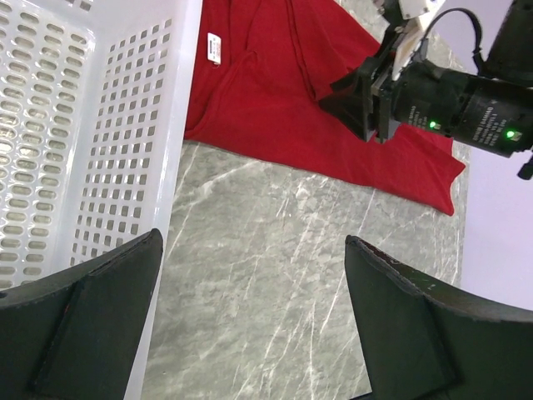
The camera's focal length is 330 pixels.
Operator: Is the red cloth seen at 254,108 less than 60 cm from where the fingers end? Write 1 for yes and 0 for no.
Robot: 1
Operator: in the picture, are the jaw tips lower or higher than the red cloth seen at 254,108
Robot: lower
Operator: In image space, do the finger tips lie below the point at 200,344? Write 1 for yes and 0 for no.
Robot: 0
